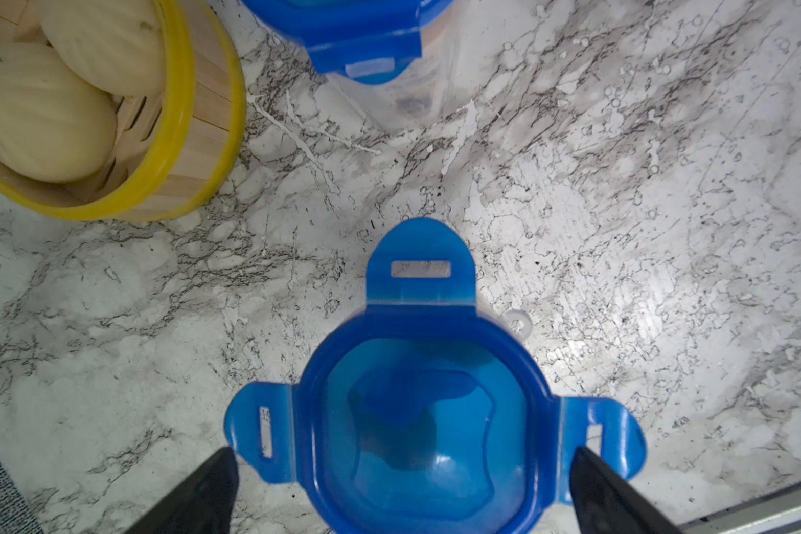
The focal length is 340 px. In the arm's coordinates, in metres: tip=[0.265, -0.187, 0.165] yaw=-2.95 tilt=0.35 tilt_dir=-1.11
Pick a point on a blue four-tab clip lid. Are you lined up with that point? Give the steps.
Blue four-tab clip lid: pixel (424, 409)
Spot straight below the gripper: (397, 450)
Error right in the picture ≈ 0.009 m
Error up in the picture ≈ 0.013 m
Picture right, in the arm's axes = (cos(yaw), sin(yaw)) = (cos(-2.95), sin(-2.95)) = (-0.982, -0.190)
Picture up, in the arm's axes = (-sin(yaw), cos(yaw)) = (0.190, -0.982)
Move = error right × picture right + error up × picture up = 0.009 × (-0.982, -0.190) + 0.013 × (0.190, -0.982) = (-0.006, -0.014) m
Target = tip + move = (0.265, -0.187) + (-0.006, -0.014) = (0.259, -0.201) m
Distance to move = √((-0.006)² + (-0.014)²) = 0.015 m
Lined up (within 0.02 m)? 0.015 < 0.02, so yes
